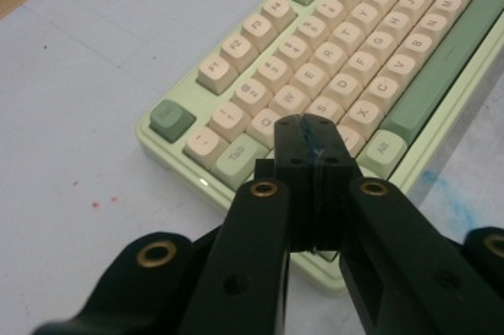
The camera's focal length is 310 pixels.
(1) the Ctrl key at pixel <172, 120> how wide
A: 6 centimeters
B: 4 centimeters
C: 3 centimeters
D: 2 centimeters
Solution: D
